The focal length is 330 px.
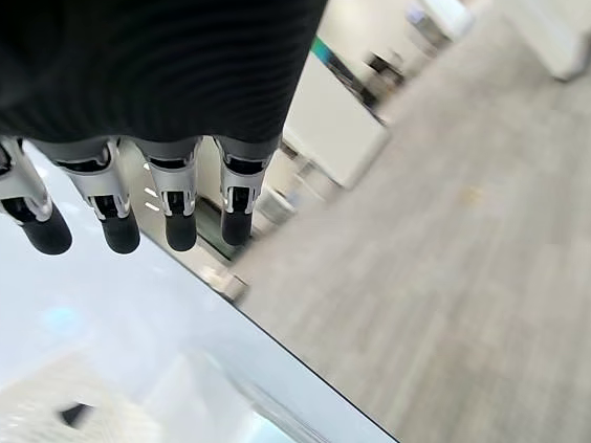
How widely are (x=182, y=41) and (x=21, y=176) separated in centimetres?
7.4

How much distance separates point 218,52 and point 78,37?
1.8cm

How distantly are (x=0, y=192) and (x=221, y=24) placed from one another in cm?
8.2

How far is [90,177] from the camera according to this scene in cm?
10.5

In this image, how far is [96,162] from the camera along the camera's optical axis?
0.10 metres

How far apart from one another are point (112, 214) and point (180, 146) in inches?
1.88

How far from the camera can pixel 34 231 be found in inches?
4.59

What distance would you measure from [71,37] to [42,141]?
0.03 m

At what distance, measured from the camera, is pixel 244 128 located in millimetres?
73

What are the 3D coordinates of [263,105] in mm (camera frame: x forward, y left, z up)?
(67, 6, 23)

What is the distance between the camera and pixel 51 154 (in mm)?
78

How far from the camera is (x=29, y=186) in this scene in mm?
96

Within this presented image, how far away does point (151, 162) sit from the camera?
0.13 meters

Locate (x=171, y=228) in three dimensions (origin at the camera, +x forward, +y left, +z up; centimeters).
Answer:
(17.4, 6.6, -0.4)

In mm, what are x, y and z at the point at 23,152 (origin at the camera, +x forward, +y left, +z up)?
(91, 75, 19)

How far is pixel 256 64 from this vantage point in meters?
0.06

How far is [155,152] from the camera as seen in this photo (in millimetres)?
111

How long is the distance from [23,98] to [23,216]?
0.07 meters
